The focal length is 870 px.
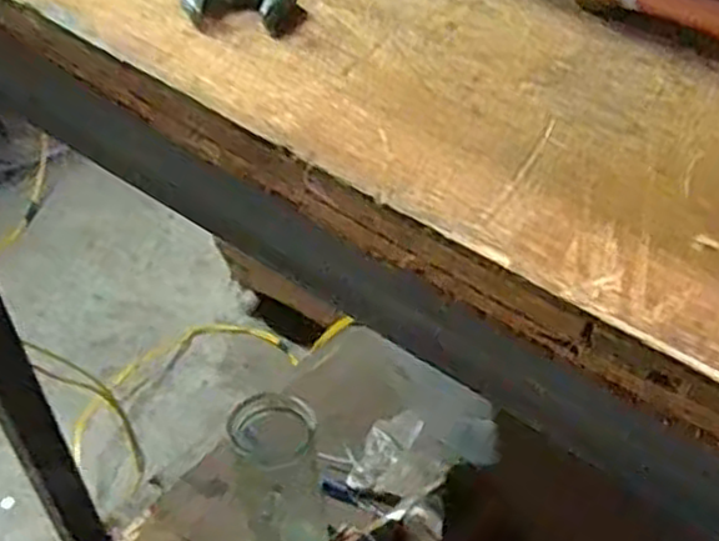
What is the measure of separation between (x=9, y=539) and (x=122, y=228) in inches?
22.11

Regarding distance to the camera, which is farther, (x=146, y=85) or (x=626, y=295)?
(x=146, y=85)

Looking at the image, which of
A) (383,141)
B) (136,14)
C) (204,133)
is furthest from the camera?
(136,14)

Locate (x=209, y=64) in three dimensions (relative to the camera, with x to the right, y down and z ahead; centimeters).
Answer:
(-3.5, -4.8, 22.1)

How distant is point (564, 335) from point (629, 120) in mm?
66

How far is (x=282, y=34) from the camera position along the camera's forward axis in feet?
0.754

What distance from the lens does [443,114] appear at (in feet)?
0.667

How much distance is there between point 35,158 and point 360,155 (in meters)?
1.482

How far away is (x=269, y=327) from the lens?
51.43 inches

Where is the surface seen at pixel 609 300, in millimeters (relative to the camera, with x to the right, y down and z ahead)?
(46, 5, 155)

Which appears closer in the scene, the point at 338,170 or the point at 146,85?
the point at 338,170

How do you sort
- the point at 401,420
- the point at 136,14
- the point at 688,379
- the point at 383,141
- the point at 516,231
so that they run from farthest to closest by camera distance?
1. the point at 401,420
2. the point at 136,14
3. the point at 383,141
4. the point at 516,231
5. the point at 688,379

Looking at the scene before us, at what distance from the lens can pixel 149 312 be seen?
4.337ft

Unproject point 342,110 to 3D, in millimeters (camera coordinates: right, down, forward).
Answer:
(-3, -36, 203)

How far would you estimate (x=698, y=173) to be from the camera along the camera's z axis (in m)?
0.184

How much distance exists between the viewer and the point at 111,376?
1203mm

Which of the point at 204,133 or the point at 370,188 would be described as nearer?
the point at 370,188

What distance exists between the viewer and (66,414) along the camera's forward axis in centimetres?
106.2

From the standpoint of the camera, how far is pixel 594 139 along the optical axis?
194 mm

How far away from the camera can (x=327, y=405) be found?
919 millimetres

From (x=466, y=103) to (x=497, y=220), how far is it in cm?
4.4

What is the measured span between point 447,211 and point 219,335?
114.2 centimetres

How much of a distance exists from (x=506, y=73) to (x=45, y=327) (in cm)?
115.0
